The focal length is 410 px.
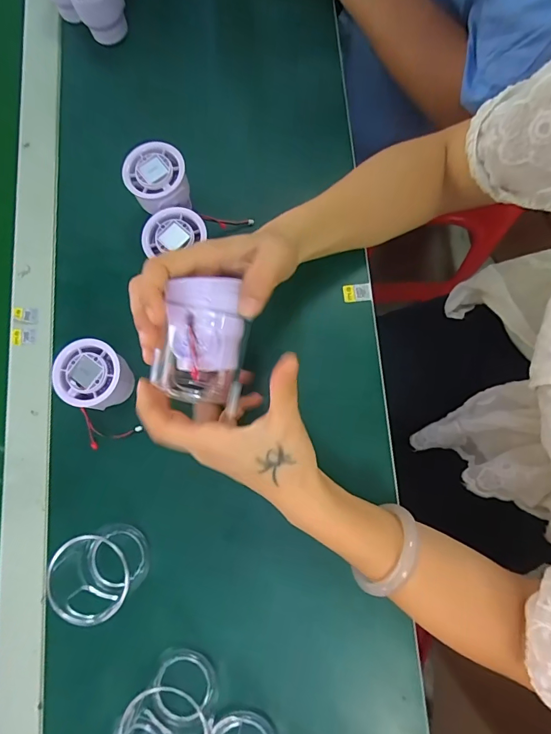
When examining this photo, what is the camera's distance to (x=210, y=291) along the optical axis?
240 millimetres

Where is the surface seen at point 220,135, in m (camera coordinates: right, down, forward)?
(-0.070, -0.293, 0.516)

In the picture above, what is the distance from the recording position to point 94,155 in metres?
0.435

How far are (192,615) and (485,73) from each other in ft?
1.759

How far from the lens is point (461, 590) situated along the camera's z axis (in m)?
0.277

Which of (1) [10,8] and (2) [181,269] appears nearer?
(2) [181,269]

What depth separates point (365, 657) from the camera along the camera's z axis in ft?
1.080

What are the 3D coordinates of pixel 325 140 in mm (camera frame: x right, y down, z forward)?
(60, -277, 505)

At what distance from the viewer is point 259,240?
0.888 ft

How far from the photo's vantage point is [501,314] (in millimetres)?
415

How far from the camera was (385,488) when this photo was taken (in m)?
0.340

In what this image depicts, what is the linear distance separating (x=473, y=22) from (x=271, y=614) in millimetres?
550

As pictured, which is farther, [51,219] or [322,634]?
[51,219]

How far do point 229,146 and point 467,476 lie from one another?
47.6 centimetres

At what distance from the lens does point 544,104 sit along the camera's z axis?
27.4 centimetres

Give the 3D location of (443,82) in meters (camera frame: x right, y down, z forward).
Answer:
(0.172, -0.294, 0.432)

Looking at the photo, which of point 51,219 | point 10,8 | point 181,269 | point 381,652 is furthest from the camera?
point 10,8

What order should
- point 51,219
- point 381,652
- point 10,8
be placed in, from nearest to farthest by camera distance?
point 381,652 → point 51,219 → point 10,8

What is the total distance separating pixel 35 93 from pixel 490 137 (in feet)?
1.429

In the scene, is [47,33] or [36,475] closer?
[36,475]

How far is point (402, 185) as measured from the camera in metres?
0.368

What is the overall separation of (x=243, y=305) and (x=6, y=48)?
0.512 meters

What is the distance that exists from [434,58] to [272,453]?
1.416 feet
